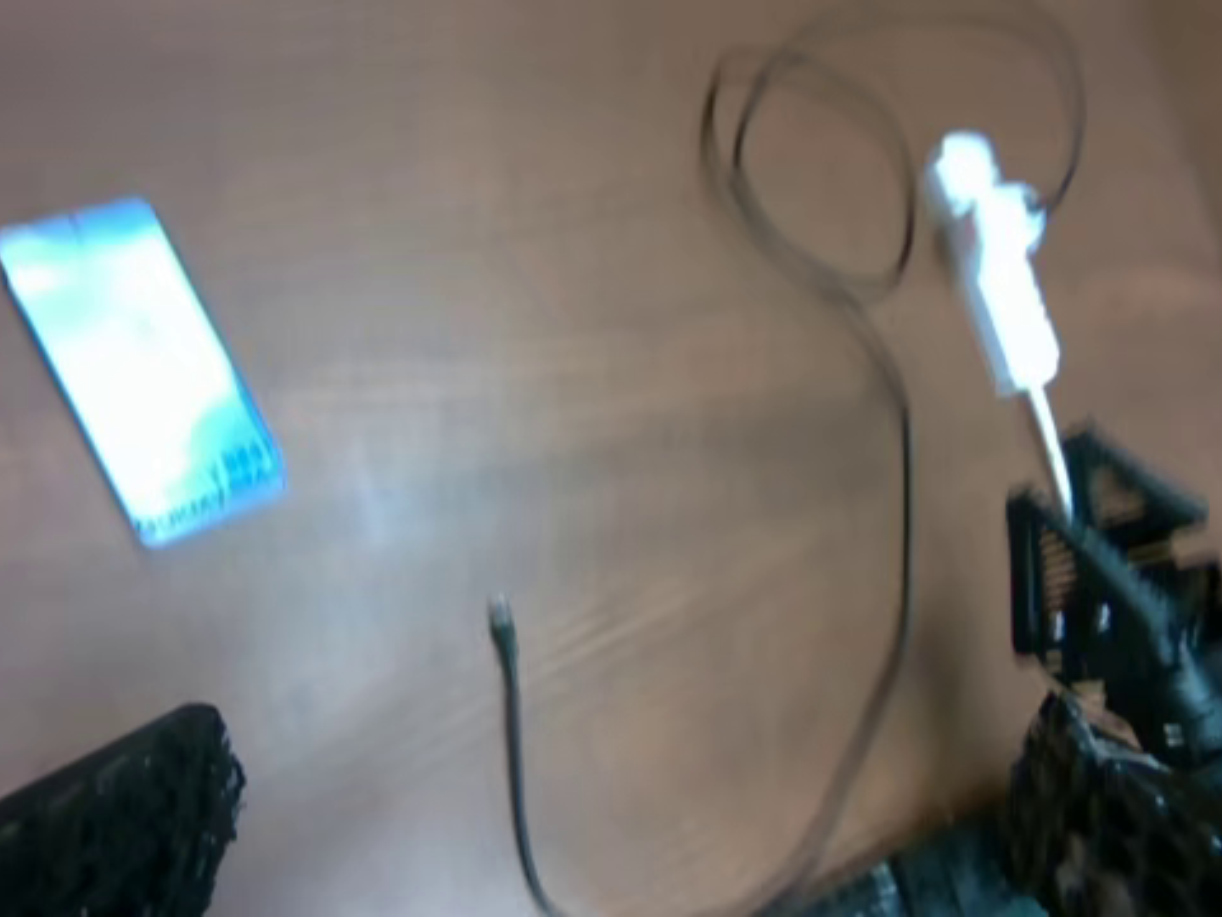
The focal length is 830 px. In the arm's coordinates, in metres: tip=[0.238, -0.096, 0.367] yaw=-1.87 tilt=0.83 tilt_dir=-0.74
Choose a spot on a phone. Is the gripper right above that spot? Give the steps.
Phone: at (176, 434)
Spot straight below the gripper: (319, 704)
Error right in the image ≈ -0.084 m
Error up in the image ≈ 0.132 m
Image right, in the arm's axes = (cos(yaw), sin(yaw)) = (cos(-1.87), sin(-1.87)) = (-0.295, -0.956)
Image up, in the arm's axes = (-sin(yaw), cos(yaw)) = (0.956, -0.295)
Move = error right × image right + error up × image up = -0.084 × (-0.295, -0.956) + 0.132 × (0.956, -0.295) = (0.151, 0.041) m
New position = tip + move = (0.238, -0.096) + (0.151, 0.041) = (0.389, -0.055) m
Length of the move = √(0.151² + 0.041²) = 0.156 m
Lined up (within 0.02 m)? 0.156 ≥ 0.02, so no
